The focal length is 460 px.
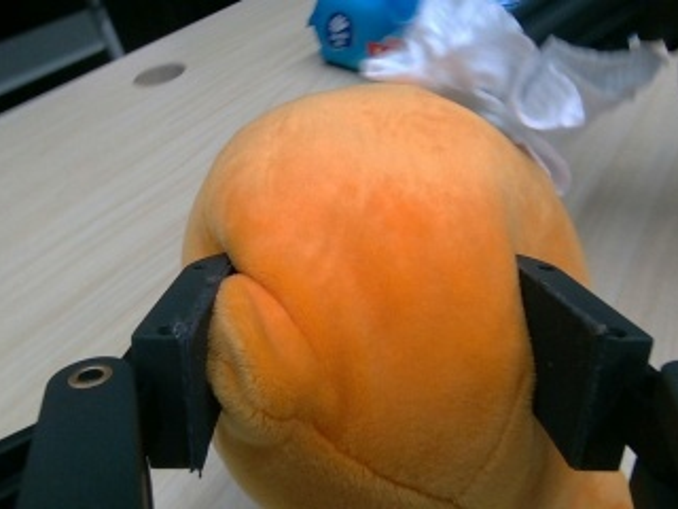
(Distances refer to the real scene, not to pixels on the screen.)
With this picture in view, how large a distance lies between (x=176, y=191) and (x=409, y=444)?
0.249 meters

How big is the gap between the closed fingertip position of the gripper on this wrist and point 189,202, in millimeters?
194

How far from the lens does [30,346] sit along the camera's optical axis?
211mm

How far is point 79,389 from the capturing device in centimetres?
6.0

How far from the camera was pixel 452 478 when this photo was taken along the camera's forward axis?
0.259 ft

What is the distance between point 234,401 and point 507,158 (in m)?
0.071

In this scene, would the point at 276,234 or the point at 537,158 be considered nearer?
the point at 276,234

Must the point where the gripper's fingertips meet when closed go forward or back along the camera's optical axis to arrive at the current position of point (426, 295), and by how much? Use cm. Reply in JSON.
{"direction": "back", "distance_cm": 3.6}

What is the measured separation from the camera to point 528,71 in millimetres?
131

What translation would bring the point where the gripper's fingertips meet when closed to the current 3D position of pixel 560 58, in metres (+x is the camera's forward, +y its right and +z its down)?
(0.019, 0.057, -0.064)

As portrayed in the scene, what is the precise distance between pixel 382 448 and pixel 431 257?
33mm

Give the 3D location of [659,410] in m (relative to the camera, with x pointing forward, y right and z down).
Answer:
(0.063, 0.043, 0.021)

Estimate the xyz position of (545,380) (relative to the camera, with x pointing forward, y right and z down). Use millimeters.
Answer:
(80, 36, 22)

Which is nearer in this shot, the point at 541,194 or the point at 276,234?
the point at 276,234

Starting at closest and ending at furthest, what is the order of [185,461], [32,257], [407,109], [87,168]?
[185,461], [407,109], [32,257], [87,168]

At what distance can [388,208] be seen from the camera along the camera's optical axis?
0.080 meters

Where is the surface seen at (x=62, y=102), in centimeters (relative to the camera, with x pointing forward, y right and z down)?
(41.0, -25.2, -13.8)

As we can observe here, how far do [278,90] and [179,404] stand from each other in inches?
13.50

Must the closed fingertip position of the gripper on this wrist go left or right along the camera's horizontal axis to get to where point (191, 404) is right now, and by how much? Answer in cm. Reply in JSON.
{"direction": "left", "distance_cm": 2.9}

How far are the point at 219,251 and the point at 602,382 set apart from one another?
70mm

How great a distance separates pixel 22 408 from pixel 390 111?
19.7cm

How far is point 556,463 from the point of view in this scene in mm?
84

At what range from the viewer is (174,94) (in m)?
0.391

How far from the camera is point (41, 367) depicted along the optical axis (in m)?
0.202

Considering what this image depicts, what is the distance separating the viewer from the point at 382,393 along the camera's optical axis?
0.077 m

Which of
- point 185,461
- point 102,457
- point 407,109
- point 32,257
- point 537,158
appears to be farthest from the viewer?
point 32,257

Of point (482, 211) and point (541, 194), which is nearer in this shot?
point (482, 211)
